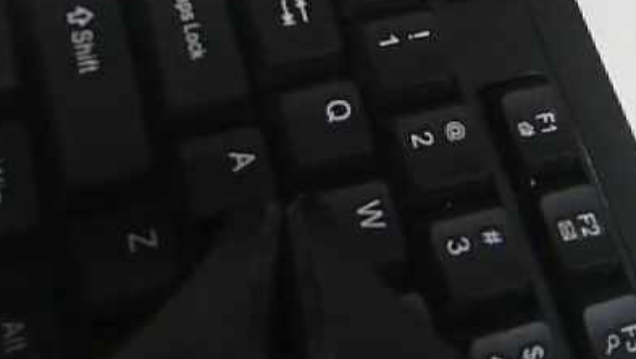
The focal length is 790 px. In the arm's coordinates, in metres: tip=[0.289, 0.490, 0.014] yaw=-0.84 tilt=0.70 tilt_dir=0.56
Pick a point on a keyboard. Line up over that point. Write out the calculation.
Keyboard: at (44, 130)
Where the gripper would land: (253, 307)
Gap right in the image ≈ -0.038 m
Gap up in the image ≈ 0.028 m
Image right, in the arm's axes = (cos(yaw), sin(yaw)) = (cos(-0.84), sin(-0.84)) = (0.667, -0.745)
Image up, in the arm's axes = (-sin(yaw), cos(yaw)) = (0.745, 0.667)
Move = gap right · image right + gap up · image up = -0.038 · (0.667, -0.745) + 0.028 · (0.745, 0.667) = (-0.004, 0.047) m
New position = tip + move = (0.289, 0.490) + (-0.004, 0.047) = (0.285, 0.537) m
Length of the move = √((-0.004)² + 0.047²) = 0.047 m
Lined up already (within 0.02 m)? 0.047 ≥ 0.02, so no
